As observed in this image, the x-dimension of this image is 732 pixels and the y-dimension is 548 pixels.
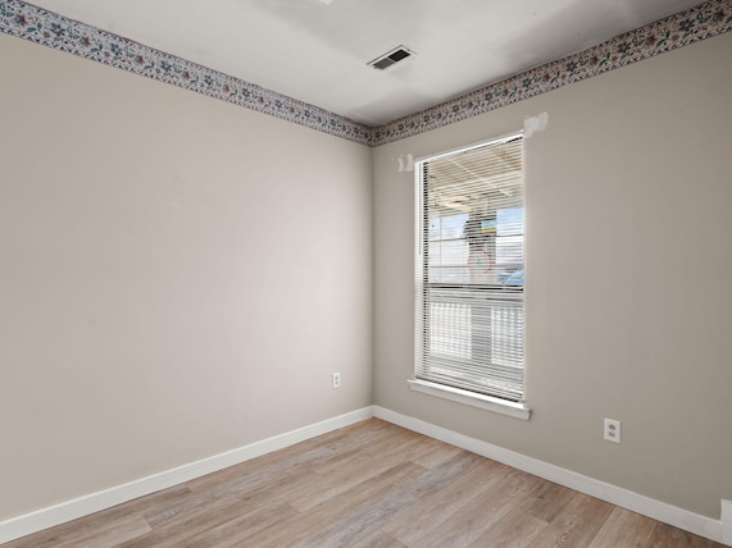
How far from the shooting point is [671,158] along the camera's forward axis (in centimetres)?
220

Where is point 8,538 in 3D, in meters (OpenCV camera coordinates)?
(-1.69, 1.25, 1.90)

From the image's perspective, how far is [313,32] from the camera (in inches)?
89.2

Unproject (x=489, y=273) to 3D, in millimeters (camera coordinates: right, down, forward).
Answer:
(865, -5, 2978)

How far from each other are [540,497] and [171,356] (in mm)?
2305

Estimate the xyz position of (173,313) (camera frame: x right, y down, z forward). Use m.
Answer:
(-1.17, 0.24, 2.48)

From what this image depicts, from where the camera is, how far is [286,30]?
88.0 inches

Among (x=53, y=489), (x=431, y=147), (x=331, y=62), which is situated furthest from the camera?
(x=431, y=147)

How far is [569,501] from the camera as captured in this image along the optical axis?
238 centimetres

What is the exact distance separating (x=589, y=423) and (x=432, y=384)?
1123mm

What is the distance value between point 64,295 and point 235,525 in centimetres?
147

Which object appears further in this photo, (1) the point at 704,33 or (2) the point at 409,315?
(2) the point at 409,315

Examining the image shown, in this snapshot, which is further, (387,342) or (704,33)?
(387,342)

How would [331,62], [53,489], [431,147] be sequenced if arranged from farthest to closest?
[431,147] > [331,62] > [53,489]

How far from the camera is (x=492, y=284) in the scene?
2.96m

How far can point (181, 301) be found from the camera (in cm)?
251

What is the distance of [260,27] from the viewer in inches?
86.8

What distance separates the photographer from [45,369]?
2.04 metres

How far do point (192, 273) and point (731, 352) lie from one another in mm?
2882

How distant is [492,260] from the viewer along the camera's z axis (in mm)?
2957

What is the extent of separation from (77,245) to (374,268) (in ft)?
7.47

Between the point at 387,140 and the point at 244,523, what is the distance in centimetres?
300

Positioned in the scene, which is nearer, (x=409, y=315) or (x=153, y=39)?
(x=153, y=39)
